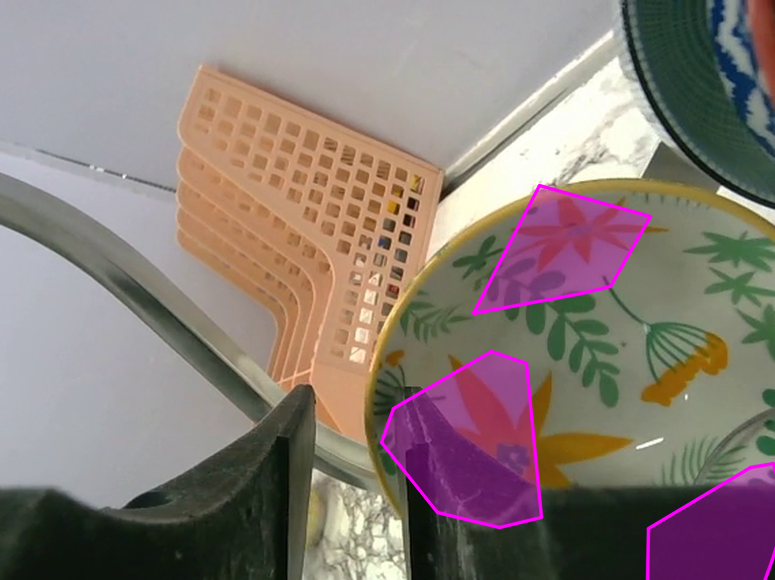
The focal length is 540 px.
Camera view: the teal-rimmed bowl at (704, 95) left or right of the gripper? right
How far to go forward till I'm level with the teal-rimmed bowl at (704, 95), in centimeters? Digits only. 2.6
